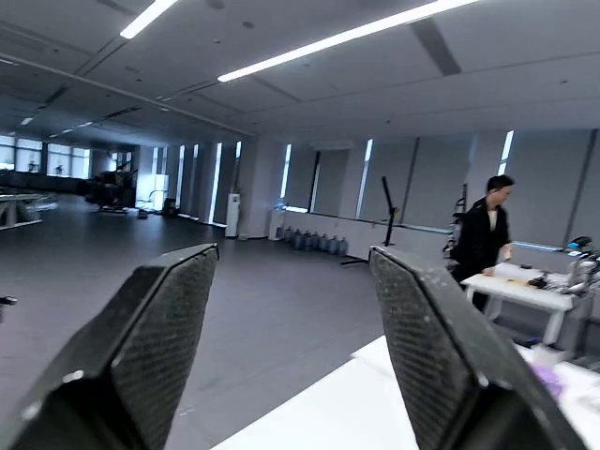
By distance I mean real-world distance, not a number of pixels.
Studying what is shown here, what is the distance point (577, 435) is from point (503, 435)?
10mm

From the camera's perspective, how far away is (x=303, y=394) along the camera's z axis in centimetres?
66.4

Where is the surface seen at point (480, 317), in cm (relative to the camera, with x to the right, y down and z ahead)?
(3.7, 1.6, 5.9)

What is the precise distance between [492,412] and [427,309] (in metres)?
0.02

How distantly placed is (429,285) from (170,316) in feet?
0.20

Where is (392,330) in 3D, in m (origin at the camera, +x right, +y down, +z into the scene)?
(0.026, 0.026, 0.081)

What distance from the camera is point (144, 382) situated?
0.187 ft

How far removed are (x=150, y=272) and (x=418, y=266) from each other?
65 millimetres

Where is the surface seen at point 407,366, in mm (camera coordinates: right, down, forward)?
(27, 32, 71)

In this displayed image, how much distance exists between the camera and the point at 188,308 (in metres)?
0.08

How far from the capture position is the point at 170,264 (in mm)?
71

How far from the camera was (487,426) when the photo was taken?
0.05m

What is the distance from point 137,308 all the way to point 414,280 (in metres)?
0.06

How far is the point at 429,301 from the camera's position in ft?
0.20

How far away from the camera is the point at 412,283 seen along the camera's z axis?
0.07m

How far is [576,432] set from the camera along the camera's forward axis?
0.04 metres

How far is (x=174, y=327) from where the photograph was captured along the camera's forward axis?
0.228 ft
